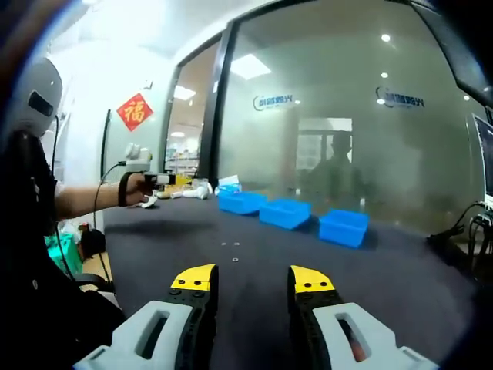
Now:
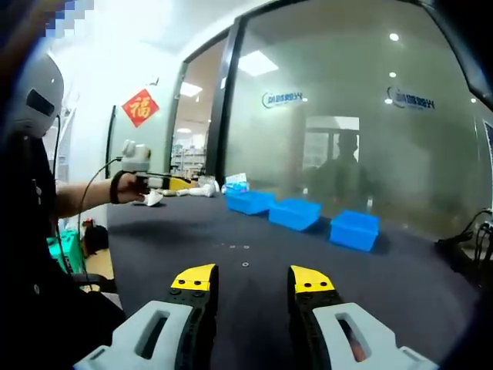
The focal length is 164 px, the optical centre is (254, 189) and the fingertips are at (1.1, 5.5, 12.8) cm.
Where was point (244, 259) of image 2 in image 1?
[235, 256]
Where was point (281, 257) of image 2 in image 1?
[273, 256]
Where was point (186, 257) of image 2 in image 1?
[182, 257]
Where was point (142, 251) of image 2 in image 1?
[139, 252]
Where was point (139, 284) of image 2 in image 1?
[137, 283]
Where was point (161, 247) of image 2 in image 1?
[157, 248]
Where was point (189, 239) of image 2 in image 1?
[184, 240]
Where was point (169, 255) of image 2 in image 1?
[165, 256]
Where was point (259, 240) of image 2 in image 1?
[252, 240]
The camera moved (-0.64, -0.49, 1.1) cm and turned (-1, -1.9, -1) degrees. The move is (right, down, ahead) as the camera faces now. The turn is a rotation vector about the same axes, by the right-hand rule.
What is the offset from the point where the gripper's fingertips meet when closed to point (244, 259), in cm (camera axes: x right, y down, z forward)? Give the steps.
Match in image 1: (235, 256)
Lens distortion: small
With the camera's turn undone = (235, 256) rotated by (1, 1.9, 1) degrees = (239, 252)
Shift in y = 252 − 259 = -7 px, too small to triangulate
Depth ≈ 26.5 cm
Right of the camera ≈ -1.6 cm
Down from the camera ≈ 12.1 cm
Offset = (right, down, depth) − fingertips = (-1.6, 12.1, 26.5) − (1.1, 5.5, 12.8) = (-2.7, 6.6, 13.7) cm
Between the fingers? no
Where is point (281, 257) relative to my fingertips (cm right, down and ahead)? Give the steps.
Match in image 1: (273, 256)
Lens distortion: small
With the camera's turn undone = (273, 256) rotated by (1, 1.9, 1) degrees = (277, 253)
Shift in x = 277 − 281 = -4 px, too small to triangulate
Depth ≈ 28.1 cm
Right of the camera ≈ 5.1 cm
Down from the camera ≈ 12.5 cm
Offset = (right, down, depth) − fingertips = (5.1, 12.5, 28.1) − (1.1, 5.5, 12.8) = (4.0, 7.0, 15.3) cm
Between the fingers? no
